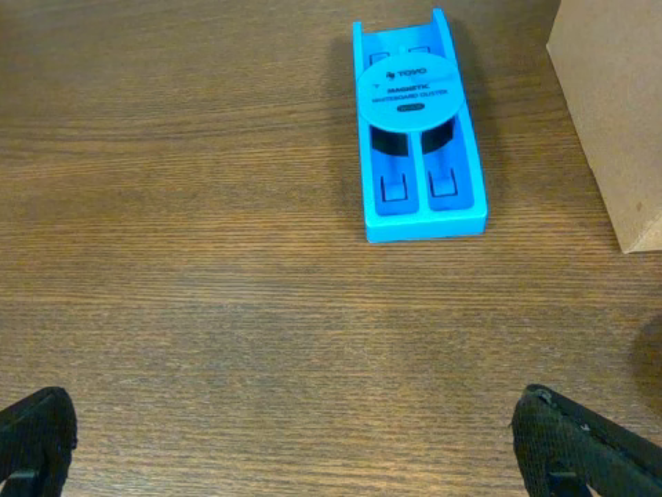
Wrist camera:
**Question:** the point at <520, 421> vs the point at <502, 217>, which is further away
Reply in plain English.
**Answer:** the point at <502, 217>

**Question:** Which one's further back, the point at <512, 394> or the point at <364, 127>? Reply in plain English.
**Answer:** The point at <364, 127> is further away.

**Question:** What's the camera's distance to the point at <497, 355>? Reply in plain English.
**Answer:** 18.3 cm, roughly.

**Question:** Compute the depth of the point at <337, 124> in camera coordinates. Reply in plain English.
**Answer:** Approximately 25.5 cm.

